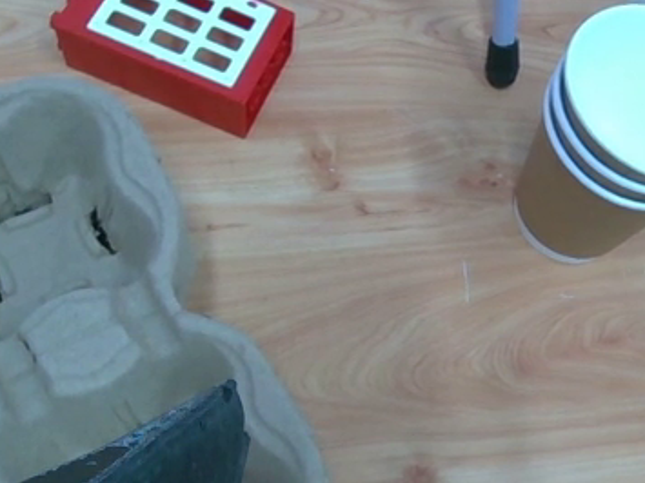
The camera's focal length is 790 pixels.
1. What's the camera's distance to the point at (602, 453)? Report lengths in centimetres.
The depth is 36.9 centimetres.
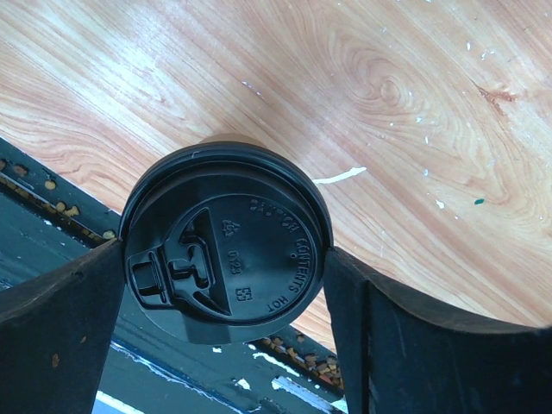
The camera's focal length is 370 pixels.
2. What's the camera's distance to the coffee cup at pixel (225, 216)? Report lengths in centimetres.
The depth is 13.6 centimetres.
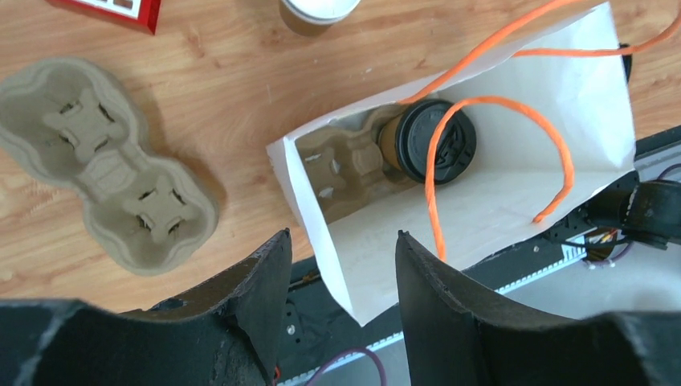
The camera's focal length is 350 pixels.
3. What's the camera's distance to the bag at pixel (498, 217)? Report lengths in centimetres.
The depth is 25.5 centimetres.
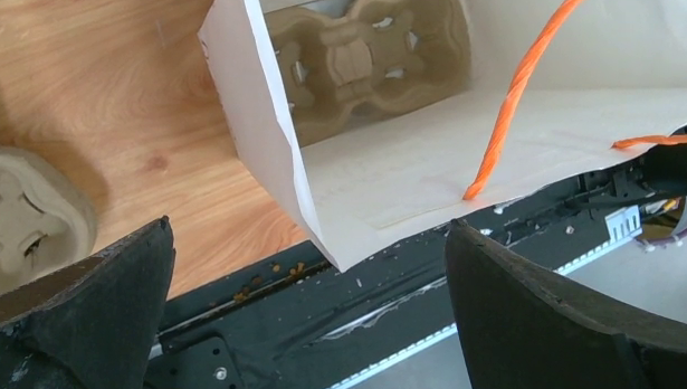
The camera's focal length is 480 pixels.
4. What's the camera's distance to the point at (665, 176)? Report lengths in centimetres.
The depth is 53.2 centimetres.
